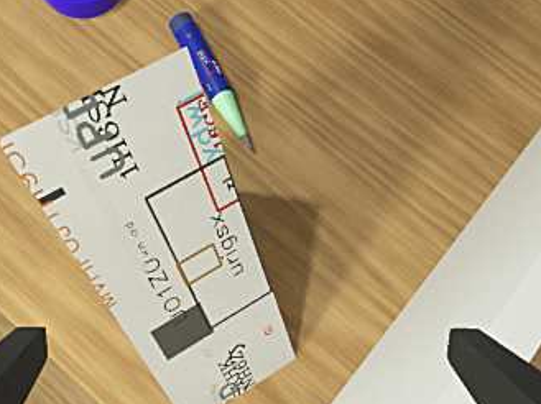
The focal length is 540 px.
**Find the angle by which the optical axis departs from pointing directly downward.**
approximately 19°

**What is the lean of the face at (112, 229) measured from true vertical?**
approximately 40°

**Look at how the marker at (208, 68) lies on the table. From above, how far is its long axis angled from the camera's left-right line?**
approximately 62°

